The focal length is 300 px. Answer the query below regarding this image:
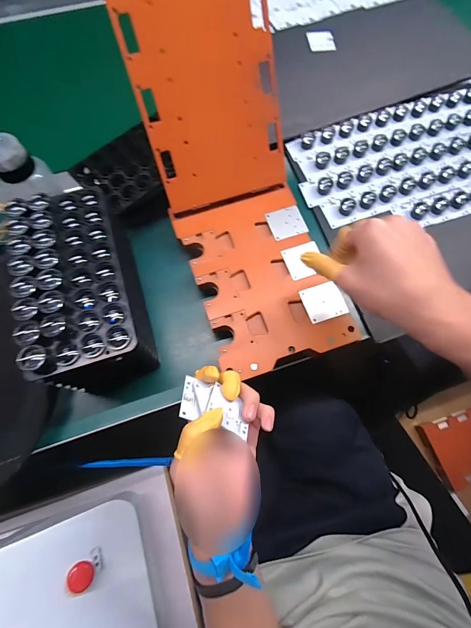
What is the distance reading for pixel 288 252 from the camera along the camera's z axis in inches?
15.44

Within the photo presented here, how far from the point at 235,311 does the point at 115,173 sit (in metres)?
0.25

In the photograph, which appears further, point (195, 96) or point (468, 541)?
point (468, 541)

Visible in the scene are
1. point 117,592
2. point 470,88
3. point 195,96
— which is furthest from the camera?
point 470,88

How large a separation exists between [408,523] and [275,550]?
0.20 m

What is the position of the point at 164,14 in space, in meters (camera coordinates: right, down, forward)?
(-0.070, -0.294, 0.299)

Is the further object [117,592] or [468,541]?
[468,541]

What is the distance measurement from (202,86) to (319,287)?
26.5 cm

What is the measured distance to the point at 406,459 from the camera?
84.1 centimetres

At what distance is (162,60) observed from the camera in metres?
0.32

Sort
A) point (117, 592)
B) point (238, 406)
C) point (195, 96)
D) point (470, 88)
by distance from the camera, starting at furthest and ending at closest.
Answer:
point (470, 88) > point (117, 592) > point (195, 96) > point (238, 406)

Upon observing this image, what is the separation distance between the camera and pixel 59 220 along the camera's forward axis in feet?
1.07

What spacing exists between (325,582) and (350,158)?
0.58 meters

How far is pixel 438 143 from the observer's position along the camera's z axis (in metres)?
0.47

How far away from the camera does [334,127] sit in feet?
1.58

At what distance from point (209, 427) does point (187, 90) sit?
0.35 meters

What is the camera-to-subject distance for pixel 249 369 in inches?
13.55

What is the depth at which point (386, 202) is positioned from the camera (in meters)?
0.45

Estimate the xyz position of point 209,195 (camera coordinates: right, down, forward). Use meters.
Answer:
(-0.034, -0.155, 0.398)

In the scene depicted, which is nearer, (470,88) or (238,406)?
(238,406)

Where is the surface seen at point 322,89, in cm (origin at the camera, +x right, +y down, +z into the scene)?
(15.1, -39.0, 52.7)

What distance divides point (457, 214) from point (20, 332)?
0.57m

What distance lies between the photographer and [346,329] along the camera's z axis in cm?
36.1
